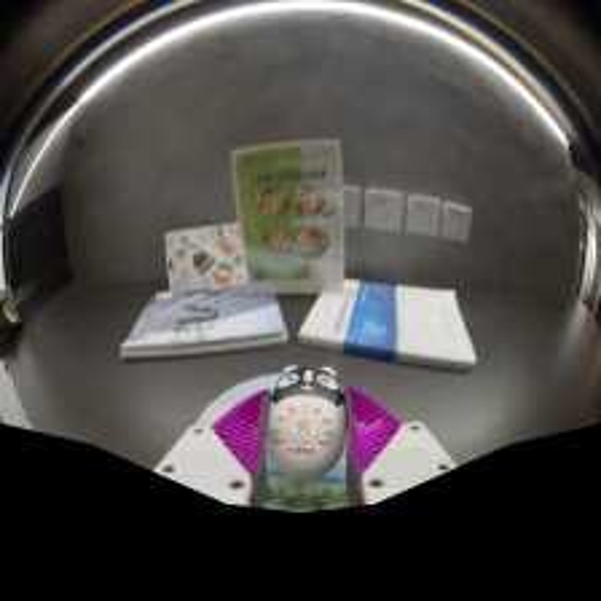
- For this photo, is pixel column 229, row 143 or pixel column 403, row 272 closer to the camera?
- Pixel column 229, row 143
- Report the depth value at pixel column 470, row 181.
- ~41.0 cm
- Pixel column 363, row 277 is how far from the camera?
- ~56.3 cm
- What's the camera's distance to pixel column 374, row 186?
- ~45.9 cm
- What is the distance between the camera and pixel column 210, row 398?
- ~27.3 cm
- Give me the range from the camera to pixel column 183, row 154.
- ~44.3 cm
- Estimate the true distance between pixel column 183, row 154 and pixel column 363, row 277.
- ~55.3 cm
